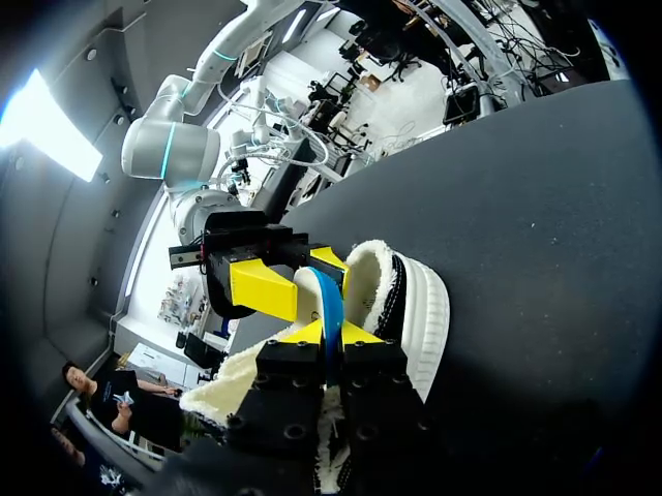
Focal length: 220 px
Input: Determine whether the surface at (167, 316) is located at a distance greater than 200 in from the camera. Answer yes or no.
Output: No
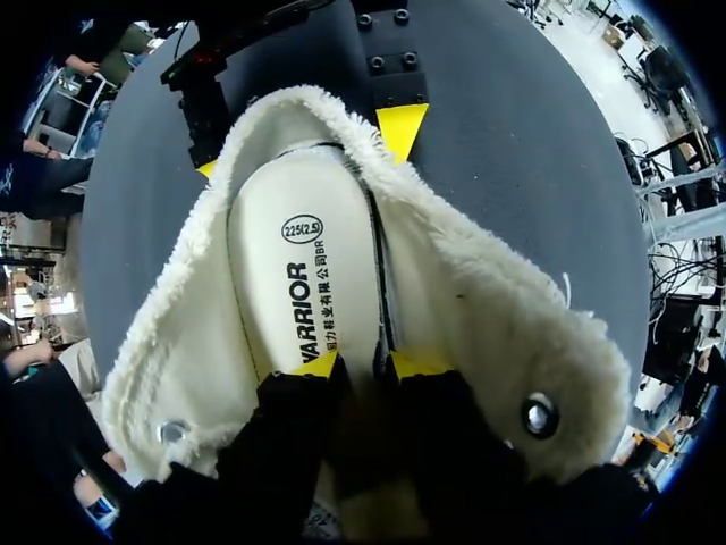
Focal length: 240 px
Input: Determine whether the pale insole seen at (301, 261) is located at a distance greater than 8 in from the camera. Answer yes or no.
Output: No
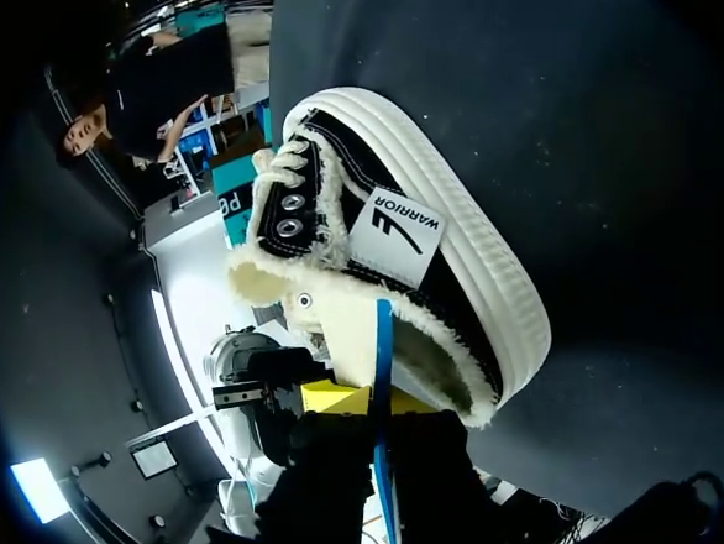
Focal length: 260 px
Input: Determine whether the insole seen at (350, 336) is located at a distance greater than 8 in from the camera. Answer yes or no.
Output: No
